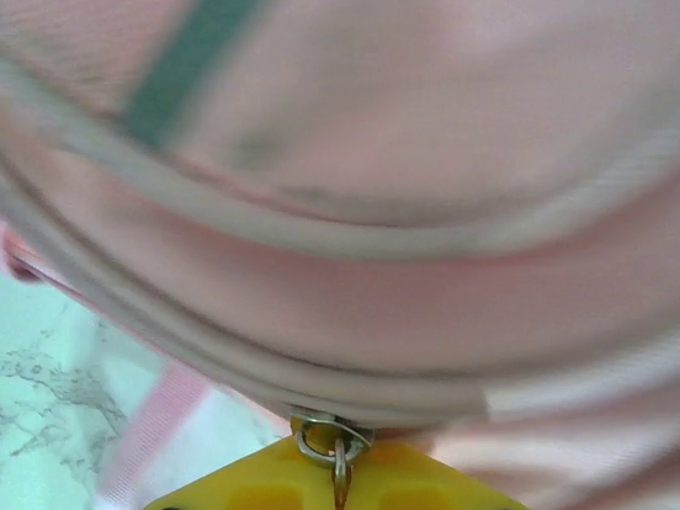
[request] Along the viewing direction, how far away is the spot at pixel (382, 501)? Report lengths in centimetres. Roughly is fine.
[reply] 7 centimetres
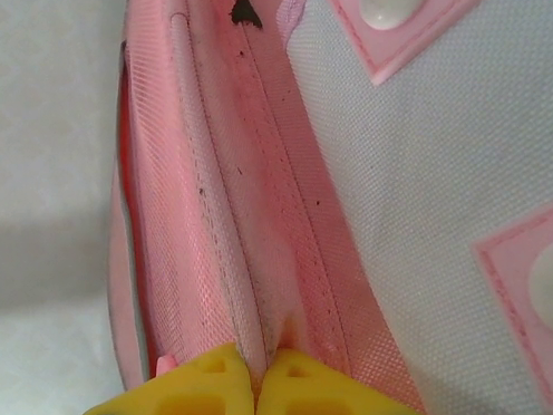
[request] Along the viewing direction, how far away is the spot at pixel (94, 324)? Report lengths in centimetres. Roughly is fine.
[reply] 61 centimetres
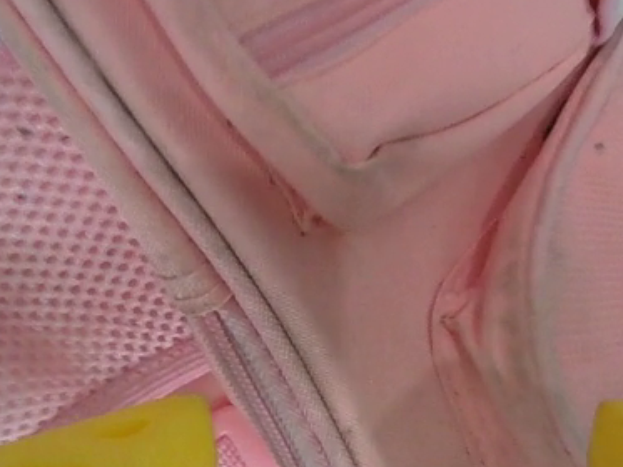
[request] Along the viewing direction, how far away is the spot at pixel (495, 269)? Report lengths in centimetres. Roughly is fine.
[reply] 14 centimetres
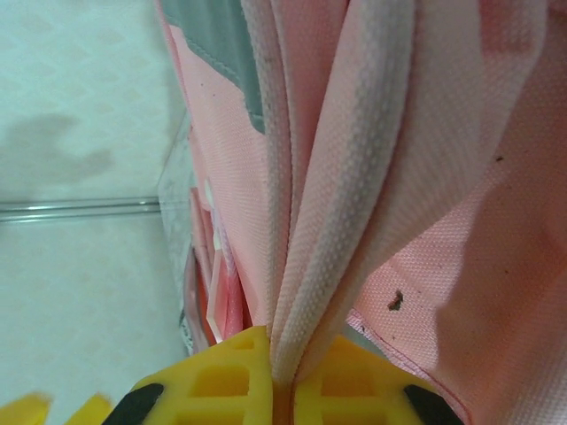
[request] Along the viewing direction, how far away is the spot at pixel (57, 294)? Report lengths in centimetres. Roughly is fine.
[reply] 65 centimetres
